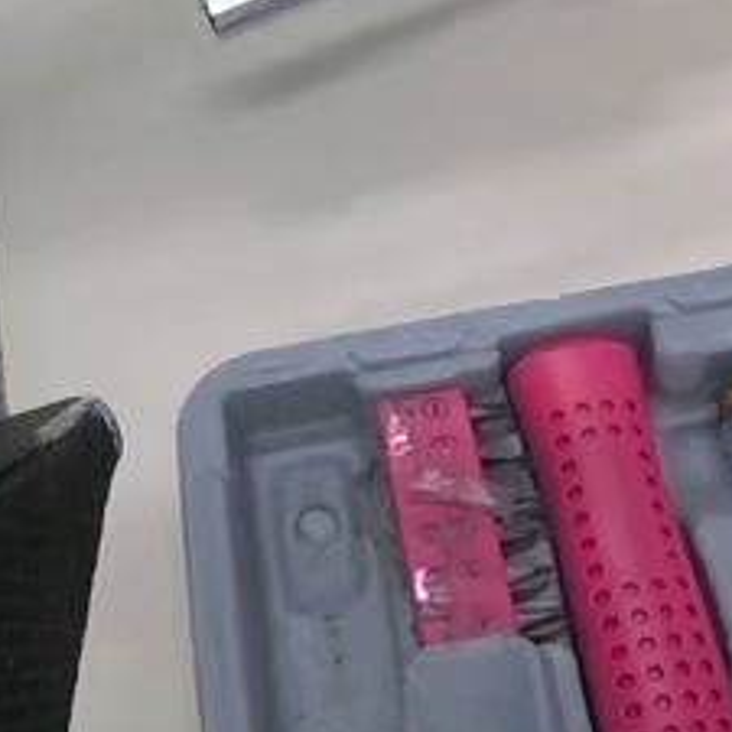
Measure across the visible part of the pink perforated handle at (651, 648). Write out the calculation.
Real size ≈ 2.2 cm
Opposite edges: (583, 667), (718, 631)
Size in pixels = √((718 - 583)² + (667 - 631)²) = 140 px
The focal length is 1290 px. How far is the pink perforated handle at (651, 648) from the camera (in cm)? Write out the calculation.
Distance = focal length · real size / size in pixels = 1290 · 2.2 / 140 = 20.3 cm
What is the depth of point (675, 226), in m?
0.255
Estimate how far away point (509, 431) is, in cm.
23.3
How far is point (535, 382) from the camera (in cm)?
22.6
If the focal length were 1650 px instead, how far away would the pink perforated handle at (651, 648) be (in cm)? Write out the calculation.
Distance = focal length · real size / size in pixels = 1650 · 2.2 / 140 = 25.9 cm
